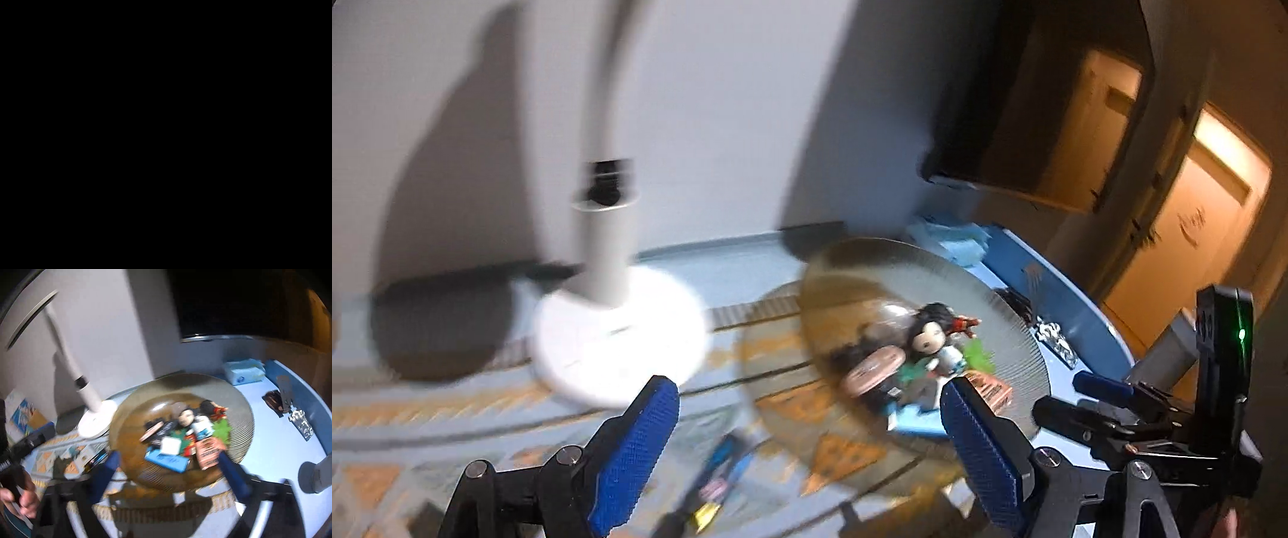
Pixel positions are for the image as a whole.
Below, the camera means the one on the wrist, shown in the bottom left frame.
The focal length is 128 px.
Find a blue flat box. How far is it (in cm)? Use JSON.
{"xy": [166, 460], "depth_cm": 21.1}
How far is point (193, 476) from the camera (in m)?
0.200
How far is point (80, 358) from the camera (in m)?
0.314
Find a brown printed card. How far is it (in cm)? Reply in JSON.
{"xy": [207, 452], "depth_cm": 19.2}
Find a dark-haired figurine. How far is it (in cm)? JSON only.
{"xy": [188, 417], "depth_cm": 24.1}
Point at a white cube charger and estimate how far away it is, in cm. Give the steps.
Position in the image: (171, 445)
Endpoints: (160, 444), (180, 447)
Size in the image = sqrt((180 - 160)**2 + (447 - 444)**2) = 20 px
Physical size ~ 3.3 cm
Distance = focal length * physical size / size in the image = 128 * 3.3 / 20 = 21.1 cm
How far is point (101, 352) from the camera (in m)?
0.318
